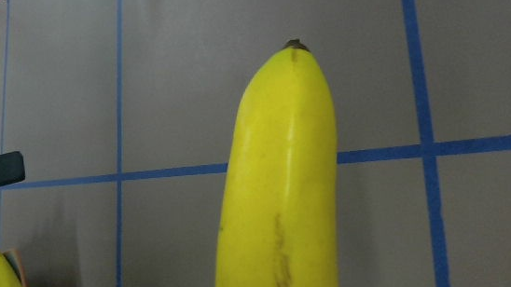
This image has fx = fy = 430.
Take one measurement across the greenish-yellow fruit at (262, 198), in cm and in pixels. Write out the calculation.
True span ≈ 4.1 cm
Edge pixels: (223, 200), (334, 197)
Span in pixels = √((334 - 223)² + (200 - 197)²) = 111 px
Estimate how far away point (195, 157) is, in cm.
48.5
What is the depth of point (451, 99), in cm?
31.3
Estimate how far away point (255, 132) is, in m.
0.161
